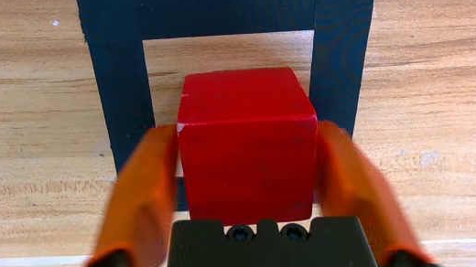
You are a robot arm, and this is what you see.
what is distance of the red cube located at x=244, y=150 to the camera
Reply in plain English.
10.8 cm from the camera.
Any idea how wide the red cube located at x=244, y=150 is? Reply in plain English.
Maybe 4.1 cm.
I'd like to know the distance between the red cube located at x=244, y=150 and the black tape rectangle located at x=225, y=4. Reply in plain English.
I get 5.2 cm.
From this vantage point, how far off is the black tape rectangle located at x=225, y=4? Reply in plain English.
Around 12.5 cm.
